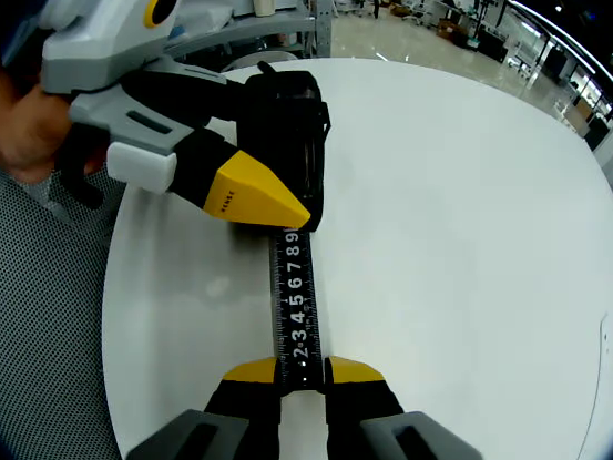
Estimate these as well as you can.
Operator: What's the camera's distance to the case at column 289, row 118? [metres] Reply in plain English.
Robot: From where the picture was taken, the case at column 289, row 118 is about 0.103 m away.
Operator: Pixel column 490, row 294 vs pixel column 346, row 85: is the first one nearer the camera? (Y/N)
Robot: Y
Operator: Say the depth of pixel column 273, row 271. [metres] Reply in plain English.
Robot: The camera depth at pixel column 273, row 271 is 0.139 m.
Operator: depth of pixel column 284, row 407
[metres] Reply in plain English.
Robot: The camera depth at pixel column 284, row 407 is 0.111 m.
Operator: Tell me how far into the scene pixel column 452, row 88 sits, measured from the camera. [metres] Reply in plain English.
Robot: The estimated depth of pixel column 452, row 88 from the camera is 0.257 m.
